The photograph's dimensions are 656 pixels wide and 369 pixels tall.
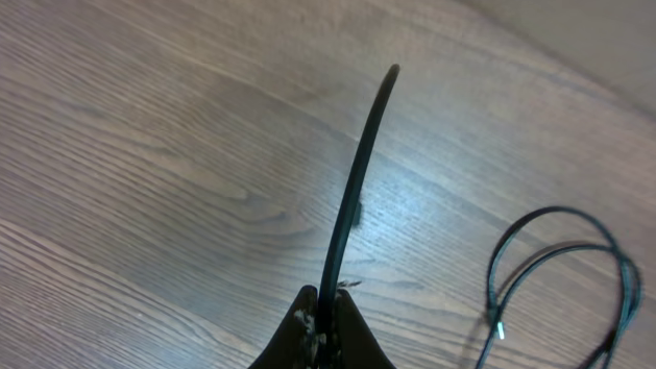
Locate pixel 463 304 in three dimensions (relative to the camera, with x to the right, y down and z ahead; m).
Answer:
(0.130, 0.115, 0.322)

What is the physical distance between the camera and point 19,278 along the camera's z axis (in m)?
0.300

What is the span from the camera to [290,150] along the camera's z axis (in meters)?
0.311

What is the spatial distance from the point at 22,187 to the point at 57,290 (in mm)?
97

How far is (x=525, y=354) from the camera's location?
0.327m

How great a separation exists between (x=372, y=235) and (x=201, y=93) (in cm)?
20.3

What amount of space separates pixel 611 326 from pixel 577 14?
308 mm

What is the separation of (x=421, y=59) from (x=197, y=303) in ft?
1.004

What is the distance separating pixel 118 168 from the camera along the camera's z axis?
0.303m

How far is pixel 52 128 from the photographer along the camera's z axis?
0.980ft

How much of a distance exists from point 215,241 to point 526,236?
0.295 metres

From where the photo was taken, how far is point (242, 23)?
306 millimetres

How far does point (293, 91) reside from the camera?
12.19 inches

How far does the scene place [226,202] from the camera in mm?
308

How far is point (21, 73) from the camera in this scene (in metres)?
0.296

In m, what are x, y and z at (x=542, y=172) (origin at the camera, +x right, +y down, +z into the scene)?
(0.207, -0.012, 0.324)

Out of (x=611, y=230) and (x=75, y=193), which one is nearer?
(x=75, y=193)

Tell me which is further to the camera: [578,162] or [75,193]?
[578,162]

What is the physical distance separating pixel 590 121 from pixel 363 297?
0.279 meters

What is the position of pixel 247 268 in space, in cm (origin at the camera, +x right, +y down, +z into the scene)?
(-7.4, 7.7, 31.1)
